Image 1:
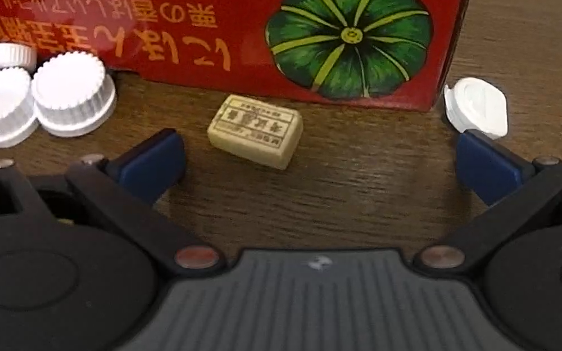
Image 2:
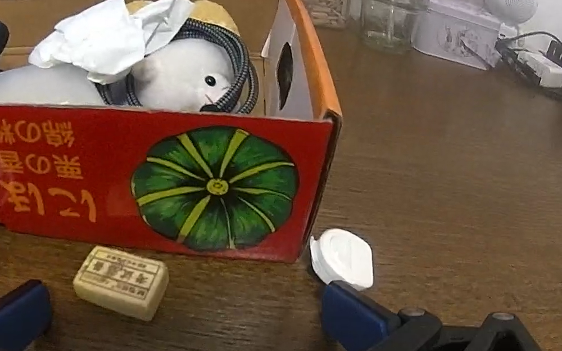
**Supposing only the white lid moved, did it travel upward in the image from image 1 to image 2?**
No

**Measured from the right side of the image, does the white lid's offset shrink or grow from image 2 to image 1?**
Shrink

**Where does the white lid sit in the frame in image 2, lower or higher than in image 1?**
Lower

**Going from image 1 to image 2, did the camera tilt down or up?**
Up

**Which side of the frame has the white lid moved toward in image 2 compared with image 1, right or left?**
Left

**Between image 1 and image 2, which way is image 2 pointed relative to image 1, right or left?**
Right

